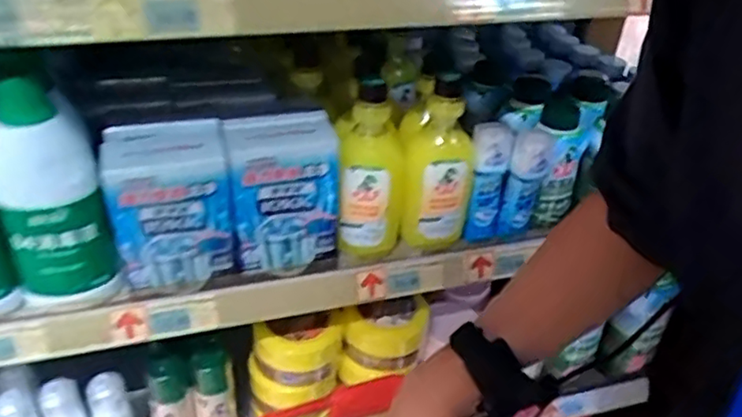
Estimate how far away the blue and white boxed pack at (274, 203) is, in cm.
66.6
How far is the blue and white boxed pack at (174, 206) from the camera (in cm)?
62.4
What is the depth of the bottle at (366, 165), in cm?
68.9
